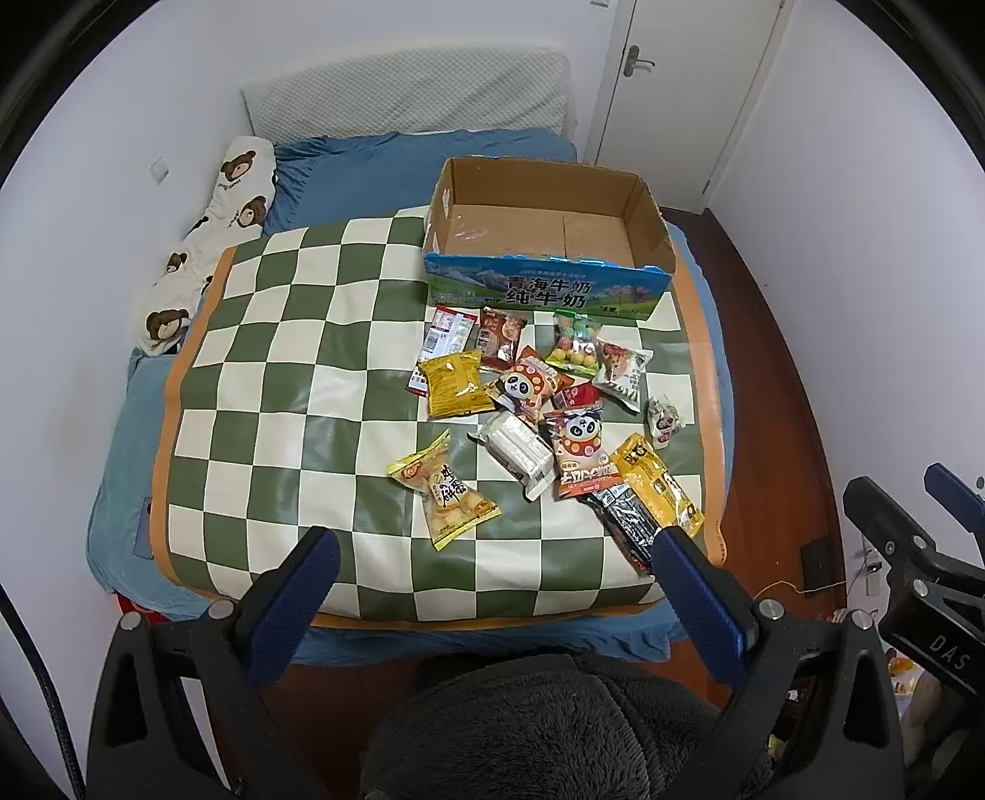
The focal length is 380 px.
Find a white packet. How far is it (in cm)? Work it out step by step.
Location: (514, 447)
Edge pixels: (488, 418), (549, 485)
Size in the image = √((549 − 488)² + (485 − 418)²) = 91 px
Real size ≈ 8.4 cm
Depth = focal length × real size / size in the image = 380 × 8.4 / 91 = 35.1 cm
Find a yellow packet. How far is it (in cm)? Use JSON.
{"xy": [456, 385], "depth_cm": 36.2}
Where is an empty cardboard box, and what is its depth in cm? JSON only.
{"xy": [548, 296], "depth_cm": 39.6}
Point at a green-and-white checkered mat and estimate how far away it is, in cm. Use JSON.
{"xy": [296, 394], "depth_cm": 33.7}
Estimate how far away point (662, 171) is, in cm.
139.2
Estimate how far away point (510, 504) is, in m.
0.333
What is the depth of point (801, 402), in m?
1.392
